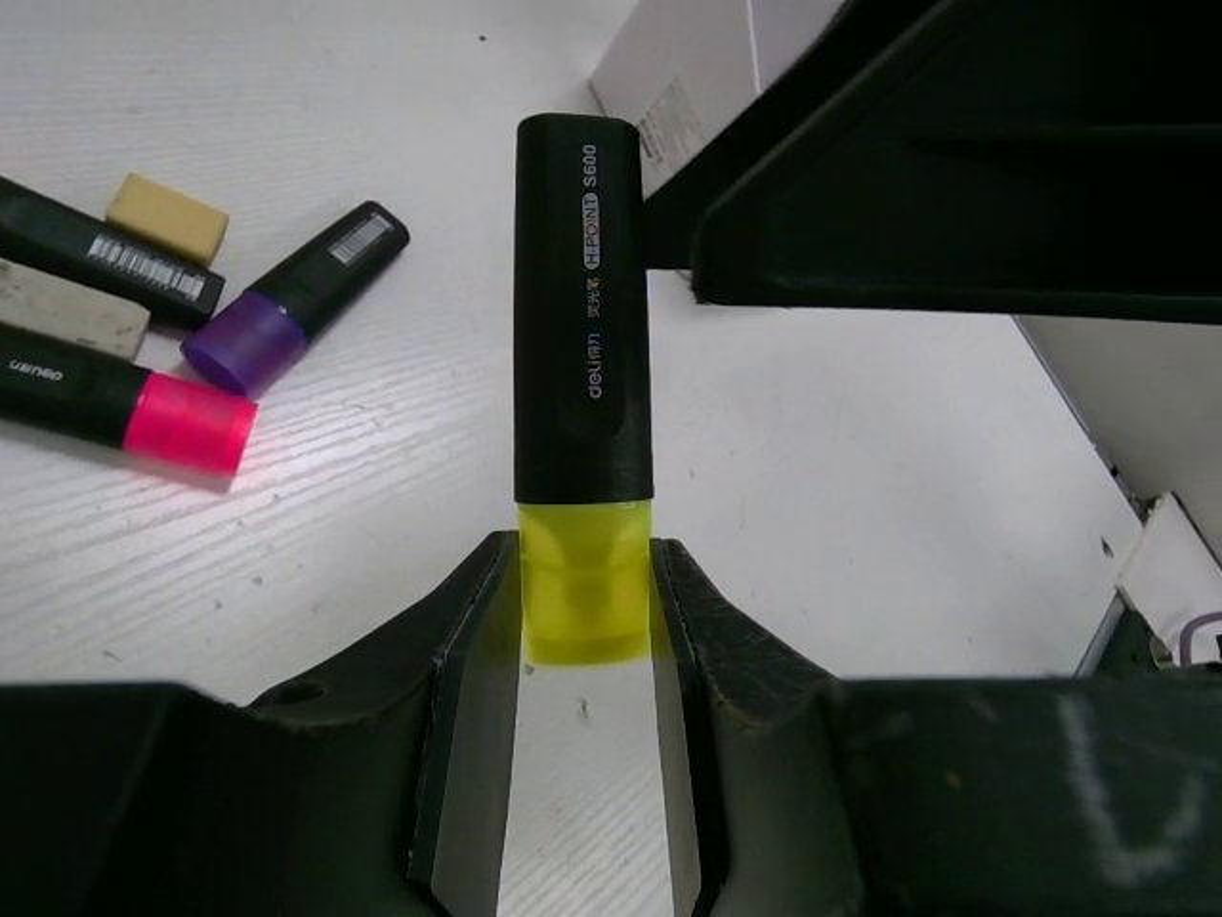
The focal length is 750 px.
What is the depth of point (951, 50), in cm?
10.0
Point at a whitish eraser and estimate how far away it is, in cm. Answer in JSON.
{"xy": [44, 304], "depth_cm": 22.2}
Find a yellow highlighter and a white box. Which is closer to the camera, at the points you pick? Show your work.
Yellow highlighter: pixel (583, 447), depth ≈ 13.9 cm
White box: pixel (684, 65), depth ≈ 37.8 cm
Comparison: 13.9 < 37.8
Closer: yellow highlighter
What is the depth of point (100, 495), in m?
0.221
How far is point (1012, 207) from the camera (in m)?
0.104
